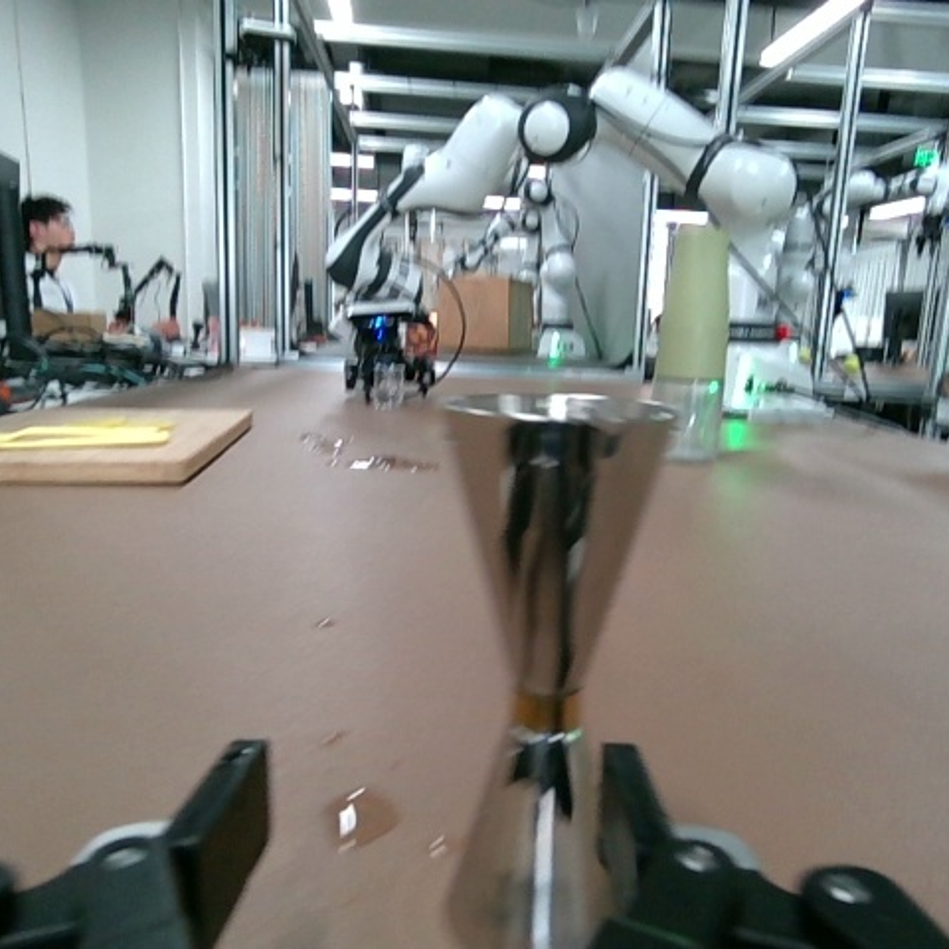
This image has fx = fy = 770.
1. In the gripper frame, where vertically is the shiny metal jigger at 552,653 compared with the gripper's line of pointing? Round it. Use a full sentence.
The gripper's vertical error to the shiny metal jigger at 552,653, expressed in its own frame, is 3 centimetres up.
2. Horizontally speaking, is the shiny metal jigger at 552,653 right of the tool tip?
Yep
